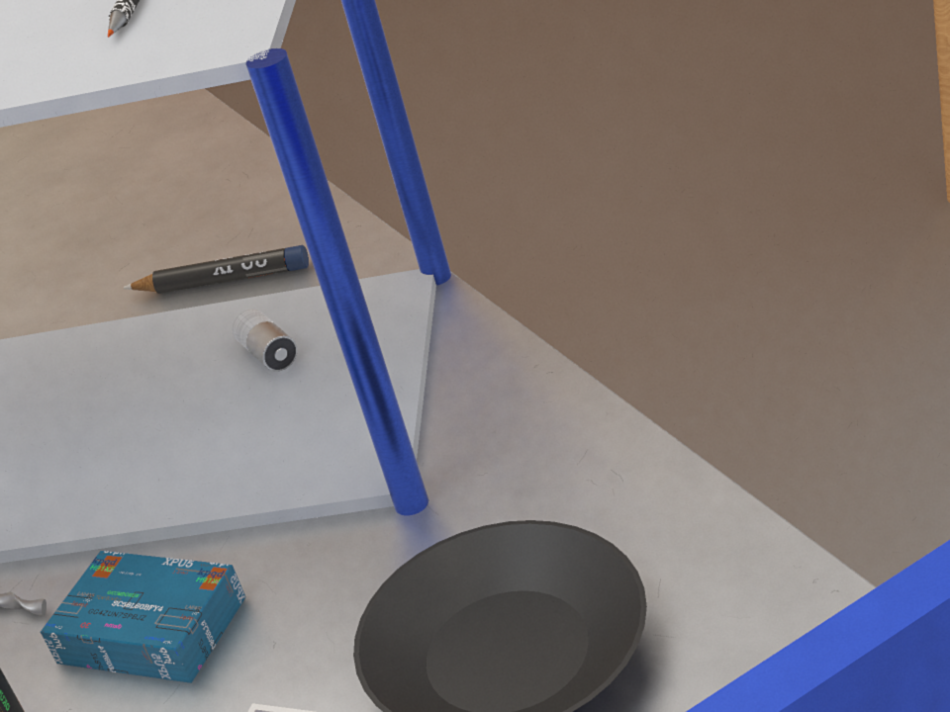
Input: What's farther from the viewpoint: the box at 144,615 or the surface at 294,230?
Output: The surface at 294,230.
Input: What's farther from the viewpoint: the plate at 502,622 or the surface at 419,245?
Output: The surface at 419,245.
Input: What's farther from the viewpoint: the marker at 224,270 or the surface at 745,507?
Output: The marker at 224,270.
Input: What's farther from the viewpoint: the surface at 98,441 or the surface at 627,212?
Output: The surface at 627,212.
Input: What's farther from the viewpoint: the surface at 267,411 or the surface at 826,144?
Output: The surface at 826,144.
